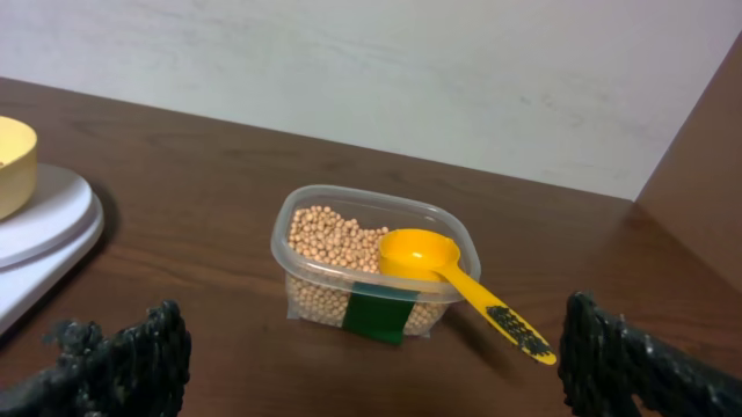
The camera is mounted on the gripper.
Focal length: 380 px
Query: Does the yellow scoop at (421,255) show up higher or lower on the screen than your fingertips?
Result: Higher.
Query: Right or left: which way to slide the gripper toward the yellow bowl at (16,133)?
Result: Left.
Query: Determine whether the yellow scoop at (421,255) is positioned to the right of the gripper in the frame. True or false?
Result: True.
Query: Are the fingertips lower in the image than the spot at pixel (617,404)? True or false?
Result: False.
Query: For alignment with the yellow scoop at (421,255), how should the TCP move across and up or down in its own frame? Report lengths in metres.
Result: 0.041 metres right; 0.086 metres down.
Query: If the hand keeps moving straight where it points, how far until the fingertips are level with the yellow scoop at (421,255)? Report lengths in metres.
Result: Approximately 0.181 metres.
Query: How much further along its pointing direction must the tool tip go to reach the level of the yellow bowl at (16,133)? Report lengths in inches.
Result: Approximately 8.5 inches.
